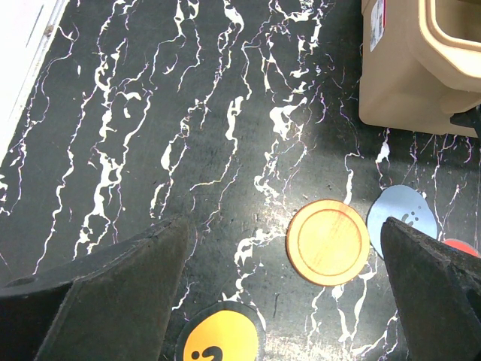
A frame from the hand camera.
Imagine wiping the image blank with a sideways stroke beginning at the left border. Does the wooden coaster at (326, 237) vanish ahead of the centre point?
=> no
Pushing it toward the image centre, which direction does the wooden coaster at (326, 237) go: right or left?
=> left
